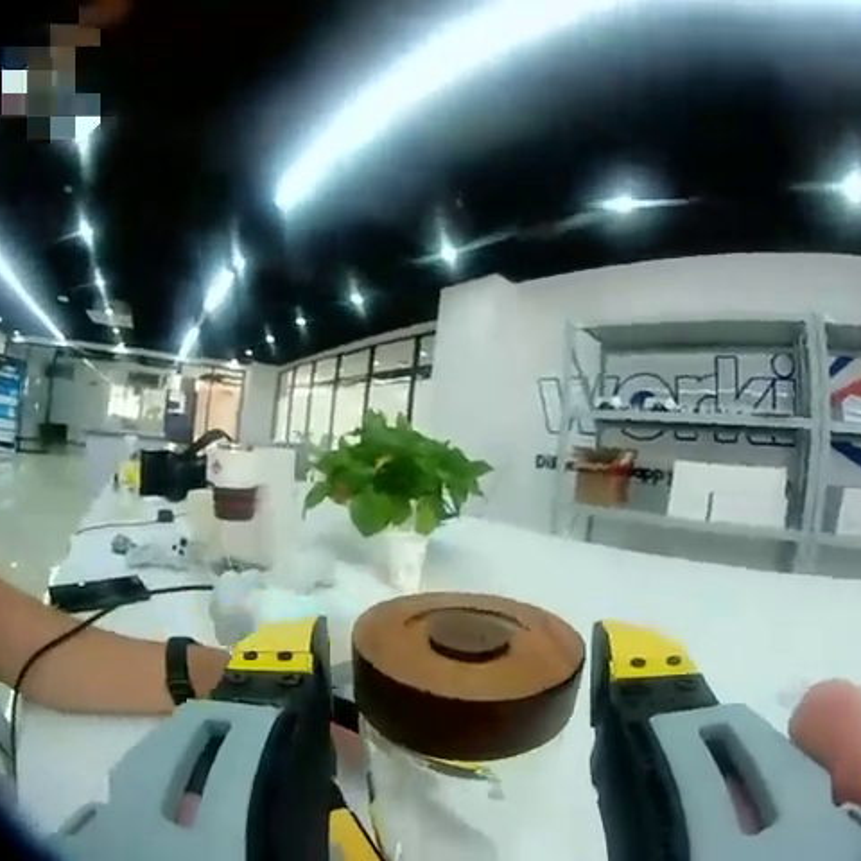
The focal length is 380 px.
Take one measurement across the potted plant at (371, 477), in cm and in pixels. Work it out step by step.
True size ≈ 27.0 cm
Opposite edges: (331, 450), (441, 524)
Size in the image = √((441 - 331)² + (524 - 450)²) = 133 px
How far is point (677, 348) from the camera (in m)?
2.318
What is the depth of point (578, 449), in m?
2.266
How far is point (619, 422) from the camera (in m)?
2.531
